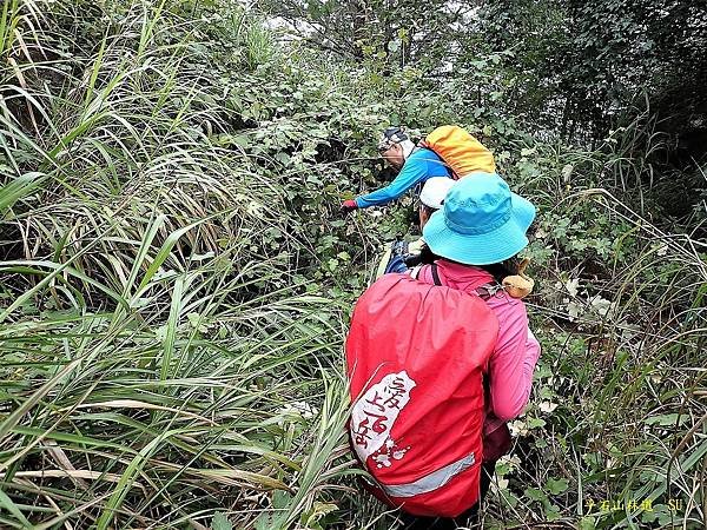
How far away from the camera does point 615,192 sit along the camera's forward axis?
4523 millimetres

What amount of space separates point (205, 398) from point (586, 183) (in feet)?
11.8

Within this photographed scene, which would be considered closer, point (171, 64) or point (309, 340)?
point (309, 340)

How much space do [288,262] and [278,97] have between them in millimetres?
1287

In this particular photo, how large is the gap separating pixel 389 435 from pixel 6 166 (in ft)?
5.42

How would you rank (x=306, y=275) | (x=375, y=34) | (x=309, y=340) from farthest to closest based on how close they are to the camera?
(x=375, y=34)
(x=306, y=275)
(x=309, y=340)

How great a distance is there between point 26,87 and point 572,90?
4.12 metres

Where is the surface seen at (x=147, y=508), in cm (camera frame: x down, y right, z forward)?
(53, -45, 141)

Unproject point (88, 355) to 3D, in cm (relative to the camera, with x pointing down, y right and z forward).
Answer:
(19, -56, 136)

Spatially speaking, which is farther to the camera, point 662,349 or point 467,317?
point 662,349

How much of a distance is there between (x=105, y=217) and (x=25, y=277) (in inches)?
13.5

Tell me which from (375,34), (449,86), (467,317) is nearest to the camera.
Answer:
(467,317)

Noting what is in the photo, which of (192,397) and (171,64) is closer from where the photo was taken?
(192,397)

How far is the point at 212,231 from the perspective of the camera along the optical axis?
2.86 meters

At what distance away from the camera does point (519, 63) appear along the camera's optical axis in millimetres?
5715

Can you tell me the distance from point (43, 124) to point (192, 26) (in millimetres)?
1512

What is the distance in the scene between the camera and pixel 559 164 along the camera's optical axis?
4.47m

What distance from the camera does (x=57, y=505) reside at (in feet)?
4.20

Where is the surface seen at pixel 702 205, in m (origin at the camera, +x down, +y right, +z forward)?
(-0.35, 2.08, 3.86)

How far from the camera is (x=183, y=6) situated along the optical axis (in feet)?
13.8

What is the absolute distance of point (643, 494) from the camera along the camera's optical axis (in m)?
1.78

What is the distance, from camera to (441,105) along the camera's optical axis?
471 centimetres

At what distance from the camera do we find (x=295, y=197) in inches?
140
